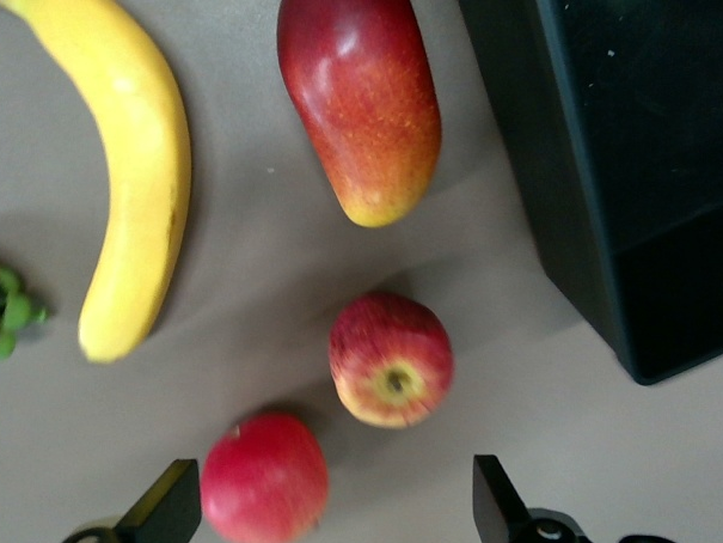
1. Taking error as where the robot ended minus where it should be, in image x increasing rightward: if it should be at the apple but ended at the plain red crowned fruit at (265, 480), is the error positive or negative?
(1) positive (2) negative
2
2. After turning the printed photo 180 degrees, which side of the apple is the plain red crowned fruit at (265, 480) on, right or left?
(1) right (2) left
1
